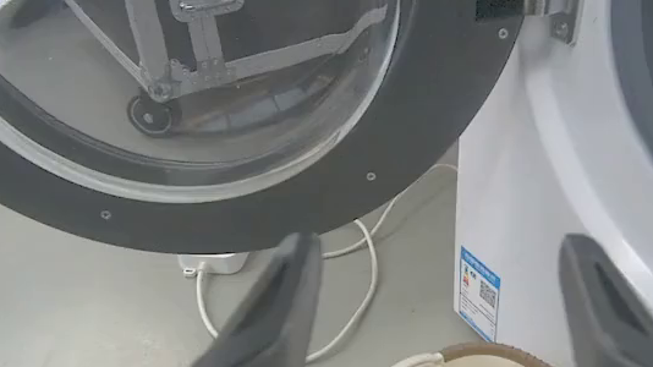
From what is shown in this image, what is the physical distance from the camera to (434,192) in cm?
100.8

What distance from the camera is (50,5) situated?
1.225ft

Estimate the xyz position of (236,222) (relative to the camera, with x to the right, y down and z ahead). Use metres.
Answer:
(-0.072, 0.032, 0.504)

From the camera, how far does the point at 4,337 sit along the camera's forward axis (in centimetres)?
83.7

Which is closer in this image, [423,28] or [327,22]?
[327,22]

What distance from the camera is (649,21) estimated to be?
1.276 feet

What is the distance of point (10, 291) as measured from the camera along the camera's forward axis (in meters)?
0.914

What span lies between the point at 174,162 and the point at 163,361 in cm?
43.2

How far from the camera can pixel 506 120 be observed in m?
0.516

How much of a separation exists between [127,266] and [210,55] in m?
0.622

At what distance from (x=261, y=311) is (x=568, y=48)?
427mm

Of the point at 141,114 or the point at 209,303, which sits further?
the point at 209,303

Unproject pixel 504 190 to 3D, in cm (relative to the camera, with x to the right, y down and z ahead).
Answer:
(16.7, 0.6, 55.0)

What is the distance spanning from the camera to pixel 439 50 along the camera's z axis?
1.413 ft

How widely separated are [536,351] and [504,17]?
1.138 feet

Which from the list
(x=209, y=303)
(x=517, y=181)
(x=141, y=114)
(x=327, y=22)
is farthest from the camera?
(x=209, y=303)

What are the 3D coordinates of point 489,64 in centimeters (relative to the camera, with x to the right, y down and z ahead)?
(12.2, -9.0, 44.2)

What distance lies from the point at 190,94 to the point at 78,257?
25.84 inches

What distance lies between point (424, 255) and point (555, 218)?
387 mm

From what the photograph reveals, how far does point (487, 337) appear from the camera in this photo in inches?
26.45

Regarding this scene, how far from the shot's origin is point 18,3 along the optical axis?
14.74 inches

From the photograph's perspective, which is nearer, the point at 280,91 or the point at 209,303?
the point at 280,91

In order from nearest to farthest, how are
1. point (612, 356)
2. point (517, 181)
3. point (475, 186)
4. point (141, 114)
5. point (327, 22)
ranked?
1. point (612, 356)
2. point (327, 22)
3. point (141, 114)
4. point (517, 181)
5. point (475, 186)
